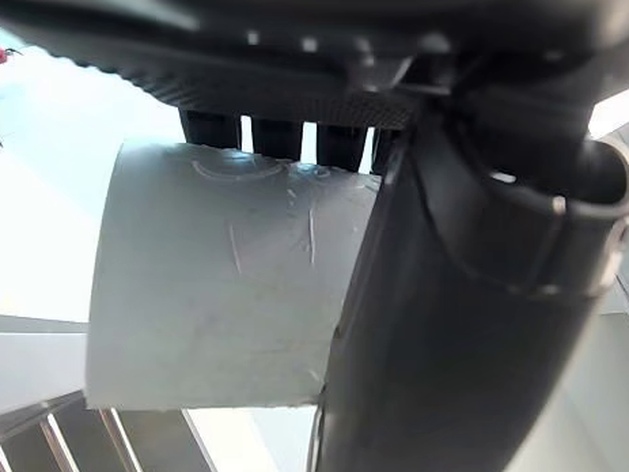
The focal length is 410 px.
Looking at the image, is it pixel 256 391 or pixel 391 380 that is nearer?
pixel 391 380

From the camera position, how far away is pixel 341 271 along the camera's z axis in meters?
0.083

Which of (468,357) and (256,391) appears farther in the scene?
(256,391)

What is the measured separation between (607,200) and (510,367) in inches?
1.10

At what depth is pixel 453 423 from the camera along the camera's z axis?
0.218ft

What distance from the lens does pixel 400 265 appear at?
2.38 inches

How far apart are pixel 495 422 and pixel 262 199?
0.059m

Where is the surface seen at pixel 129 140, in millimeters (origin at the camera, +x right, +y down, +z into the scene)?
(-40, -21, 93)

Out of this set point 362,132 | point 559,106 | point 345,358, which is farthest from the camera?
point 362,132

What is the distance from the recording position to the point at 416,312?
0.061 metres

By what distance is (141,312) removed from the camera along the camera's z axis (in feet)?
0.265

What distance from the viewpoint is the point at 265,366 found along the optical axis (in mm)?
84

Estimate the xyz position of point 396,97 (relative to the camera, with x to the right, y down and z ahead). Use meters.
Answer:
(0.012, -0.020, 0.059)

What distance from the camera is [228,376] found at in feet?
0.278

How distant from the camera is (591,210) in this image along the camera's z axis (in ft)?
0.163

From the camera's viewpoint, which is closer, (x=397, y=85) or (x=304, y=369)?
(x=397, y=85)

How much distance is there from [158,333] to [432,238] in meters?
0.055

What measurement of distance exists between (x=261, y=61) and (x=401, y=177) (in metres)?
0.025

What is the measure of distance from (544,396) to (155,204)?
0.077m

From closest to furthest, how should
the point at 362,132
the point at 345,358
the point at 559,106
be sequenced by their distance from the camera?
the point at 559,106, the point at 345,358, the point at 362,132

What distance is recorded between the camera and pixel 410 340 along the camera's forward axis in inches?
2.45

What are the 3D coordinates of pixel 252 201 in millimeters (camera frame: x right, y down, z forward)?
(-13, -7, 87)
